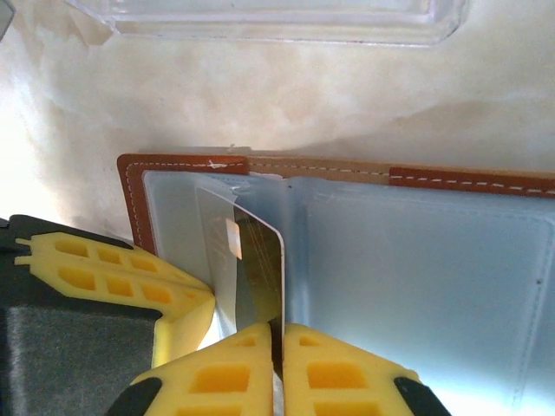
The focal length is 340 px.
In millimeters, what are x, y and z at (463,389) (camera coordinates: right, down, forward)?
(52, 50, 95)

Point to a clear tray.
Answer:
(260, 22)

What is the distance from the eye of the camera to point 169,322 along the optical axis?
0.310 feet

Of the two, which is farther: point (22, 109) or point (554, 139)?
point (22, 109)

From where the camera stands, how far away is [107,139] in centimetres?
13.6

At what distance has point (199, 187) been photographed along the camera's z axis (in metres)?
0.11

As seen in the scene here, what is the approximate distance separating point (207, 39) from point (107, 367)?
0.313 ft

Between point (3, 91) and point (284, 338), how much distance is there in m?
0.17

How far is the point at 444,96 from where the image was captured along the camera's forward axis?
7.8 cm

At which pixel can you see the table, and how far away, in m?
(365, 104), 0.087 m

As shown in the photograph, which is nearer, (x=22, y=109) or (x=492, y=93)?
(x=492, y=93)

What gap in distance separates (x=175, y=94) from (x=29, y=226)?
2.45 inches

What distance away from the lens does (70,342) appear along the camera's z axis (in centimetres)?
8.0

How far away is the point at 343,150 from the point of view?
94 millimetres

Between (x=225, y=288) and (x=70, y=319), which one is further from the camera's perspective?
(x=225, y=288)

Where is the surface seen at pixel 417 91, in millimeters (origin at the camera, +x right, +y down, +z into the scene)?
(33, -29, 81)

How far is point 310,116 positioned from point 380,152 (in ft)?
0.07

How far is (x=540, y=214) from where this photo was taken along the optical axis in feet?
0.24

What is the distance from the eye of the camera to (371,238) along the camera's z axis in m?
0.09
